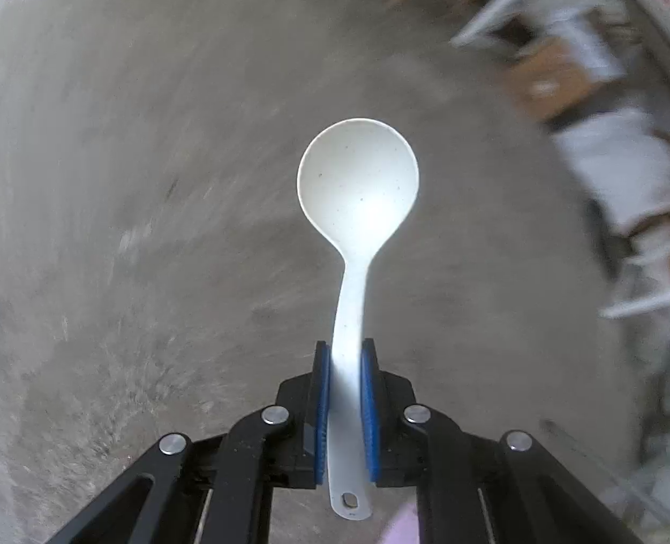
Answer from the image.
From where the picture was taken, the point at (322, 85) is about 51.5 cm away.
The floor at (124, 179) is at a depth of 33.9 cm.
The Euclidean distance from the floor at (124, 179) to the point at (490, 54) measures 127.6 cm.
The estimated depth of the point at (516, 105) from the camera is 88.1 cm.
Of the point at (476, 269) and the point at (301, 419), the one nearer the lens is the point at (301, 419).
